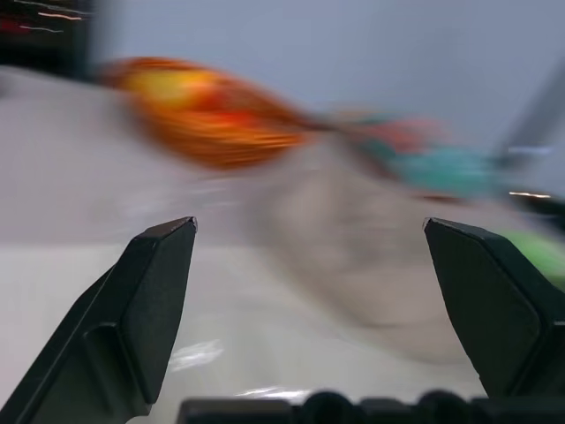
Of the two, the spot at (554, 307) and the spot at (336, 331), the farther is the spot at (336, 331).
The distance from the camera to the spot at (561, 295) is 63 millimeters.
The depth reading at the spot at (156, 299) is 72 millimeters.
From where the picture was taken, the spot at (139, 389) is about 68 millimeters away.
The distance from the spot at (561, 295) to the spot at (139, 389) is 82 millimeters.
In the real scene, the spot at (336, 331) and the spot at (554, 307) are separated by 206 millimeters, point to point.
